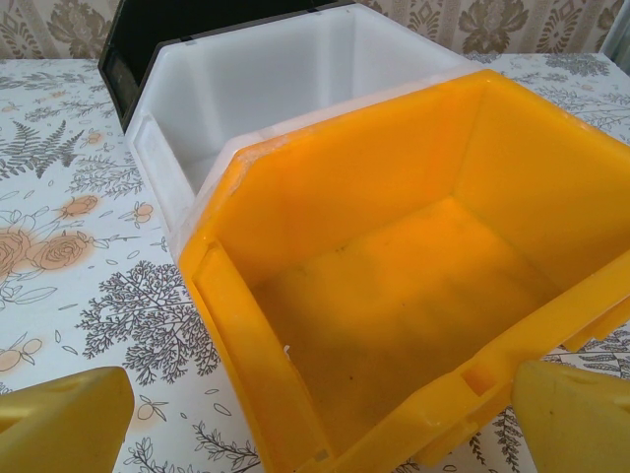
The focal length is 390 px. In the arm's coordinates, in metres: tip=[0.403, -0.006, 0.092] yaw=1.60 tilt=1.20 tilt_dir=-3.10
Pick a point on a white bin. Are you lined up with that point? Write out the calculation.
White bin: pixel (223, 93)
Spot straight below the gripper: (325, 422)
Error right in the image ≈ -0.061 m
Error up in the image ≈ 0.206 m
Image right, in the arm's axes = (cos(yaw), sin(yaw)) = (cos(1.60), sin(1.60)) = (-0.029, 1.000)
Image up, in the arm's axes = (-sin(yaw), cos(yaw)) = (-1.000, -0.029)
Move = error right · image right + error up · image up = -0.061 · (-0.029, 1.000) + 0.206 · (-1.000, -0.029) = (-0.204, -0.067) m
New position = tip + move = (0.403, -0.006) + (-0.204, -0.067) = (0.199, -0.073) m
Distance to move = √((-0.204)² + (-0.067)²) = 0.215 m
Lined up (within 0.02 m)? 0.215 ≥ 0.02, so no
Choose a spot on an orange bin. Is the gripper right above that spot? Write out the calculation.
Orange bin: pixel (388, 253)
Spot straight below the gripper: (325, 422)
Error right in the image ≈ 0.038 m
Error up in the image ≈ 0.104 m
Image right, in the arm's axes = (cos(yaw), sin(yaw)) = (cos(1.60), sin(1.60)) = (-0.029, 1.000)
Image up, in the arm's axes = (-sin(yaw), cos(yaw)) = (-1.000, -0.029)
Move = error right · image right + error up · image up = 0.038 · (-0.029, 1.000) + 0.104 · (-1.000, -0.029) = (-0.105, 0.035) m
New position = tip + move = (0.403, -0.006) + (-0.105, 0.035) = (0.298, 0.029) m
Distance to move = √((-0.105)² + 0.035²) = 0.111 m
Lined up (within 0.02 m)? 0.111 ≥ 0.02, so no
